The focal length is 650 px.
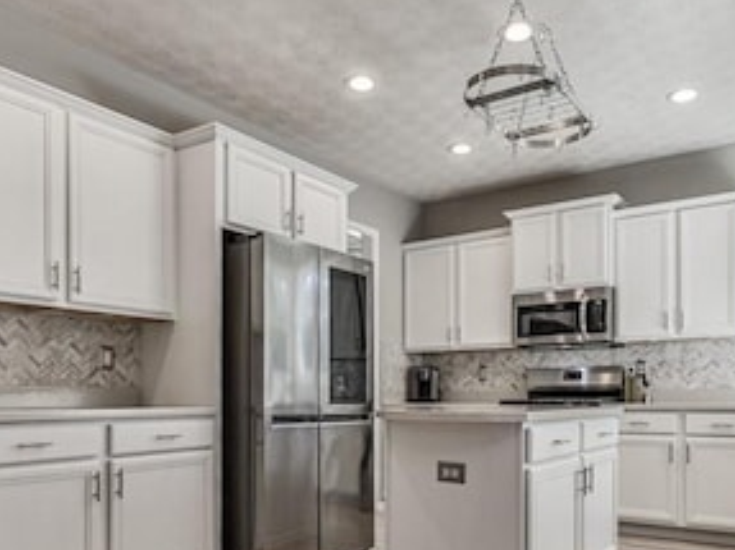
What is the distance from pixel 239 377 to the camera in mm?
3571

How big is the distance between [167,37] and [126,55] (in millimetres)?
349

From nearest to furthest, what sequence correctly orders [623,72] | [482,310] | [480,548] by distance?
[480,548] < [623,72] < [482,310]

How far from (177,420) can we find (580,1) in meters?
2.70

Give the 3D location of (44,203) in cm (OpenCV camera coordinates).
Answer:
(-134, -28, 333)

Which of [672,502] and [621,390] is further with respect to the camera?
[621,390]

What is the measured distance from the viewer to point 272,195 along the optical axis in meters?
3.93

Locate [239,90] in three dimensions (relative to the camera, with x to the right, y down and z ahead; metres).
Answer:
(-0.66, -1.04, 4.18)

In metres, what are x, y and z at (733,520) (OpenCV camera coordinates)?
(2.21, 1.50, 3.40)

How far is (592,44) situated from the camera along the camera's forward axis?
10.5ft

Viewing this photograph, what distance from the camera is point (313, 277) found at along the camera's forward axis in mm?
3843

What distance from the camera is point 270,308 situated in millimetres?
3553

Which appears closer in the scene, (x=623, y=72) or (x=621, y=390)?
(x=623, y=72)

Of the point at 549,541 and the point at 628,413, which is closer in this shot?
the point at 549,541

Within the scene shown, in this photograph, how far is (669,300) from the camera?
4.19 m

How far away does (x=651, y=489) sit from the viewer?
3.81m

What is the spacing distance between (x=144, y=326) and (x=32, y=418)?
111 centimetres

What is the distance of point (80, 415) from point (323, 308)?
52.1 inches

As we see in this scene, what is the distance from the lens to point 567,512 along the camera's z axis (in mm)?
2559

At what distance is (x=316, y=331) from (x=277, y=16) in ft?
5.18

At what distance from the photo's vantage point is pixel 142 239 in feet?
12.0

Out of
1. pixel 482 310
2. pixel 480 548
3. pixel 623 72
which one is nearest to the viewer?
pixel 480 548

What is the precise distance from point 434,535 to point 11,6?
9.96ft
